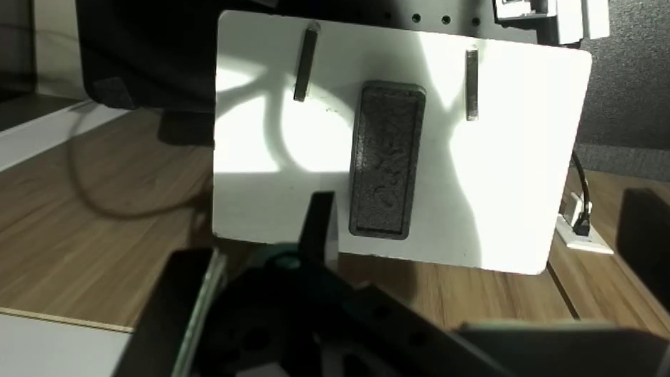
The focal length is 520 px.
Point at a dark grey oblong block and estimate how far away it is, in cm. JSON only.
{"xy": [392, 102], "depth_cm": 42.1}
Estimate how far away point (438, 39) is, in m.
0.421
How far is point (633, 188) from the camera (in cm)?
135.3
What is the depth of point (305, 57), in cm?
43.3
